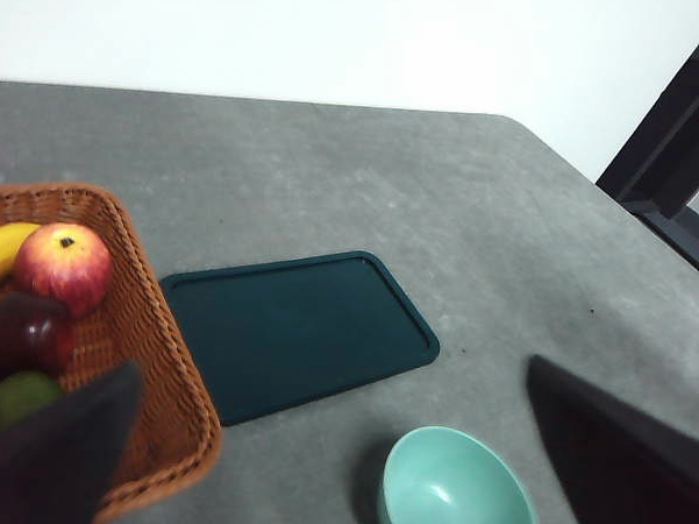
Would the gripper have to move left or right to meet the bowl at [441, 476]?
Right
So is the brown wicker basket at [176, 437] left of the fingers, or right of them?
Left
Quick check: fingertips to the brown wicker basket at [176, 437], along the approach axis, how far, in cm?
19 centimeters
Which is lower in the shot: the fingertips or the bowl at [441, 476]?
The bowl at [441, 476]
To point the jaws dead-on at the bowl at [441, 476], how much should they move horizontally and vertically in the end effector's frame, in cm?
Right: 9 centimeters and down: 26 centimeters
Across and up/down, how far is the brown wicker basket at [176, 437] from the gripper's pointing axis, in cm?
Left: 11 centimeters and down: 18 centimeters
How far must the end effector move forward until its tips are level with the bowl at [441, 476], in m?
0.24 meters
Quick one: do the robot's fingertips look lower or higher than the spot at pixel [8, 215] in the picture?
Lower
